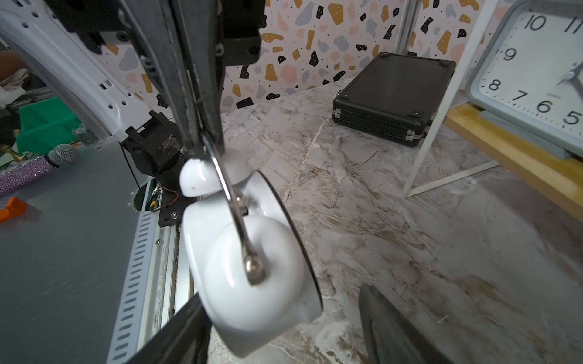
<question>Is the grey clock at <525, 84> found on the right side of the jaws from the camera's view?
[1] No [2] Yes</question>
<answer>2</answer>
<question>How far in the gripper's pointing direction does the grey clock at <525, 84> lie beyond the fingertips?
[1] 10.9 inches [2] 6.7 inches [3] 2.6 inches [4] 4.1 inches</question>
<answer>2</answer>
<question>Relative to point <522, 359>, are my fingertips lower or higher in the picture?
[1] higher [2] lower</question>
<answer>1</answer>
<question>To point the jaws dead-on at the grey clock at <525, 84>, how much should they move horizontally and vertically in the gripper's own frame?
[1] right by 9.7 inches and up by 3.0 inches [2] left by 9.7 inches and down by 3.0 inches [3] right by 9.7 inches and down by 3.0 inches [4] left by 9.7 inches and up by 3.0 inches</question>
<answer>1</answer>
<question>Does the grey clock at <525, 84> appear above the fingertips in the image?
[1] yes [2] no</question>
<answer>1</answer>
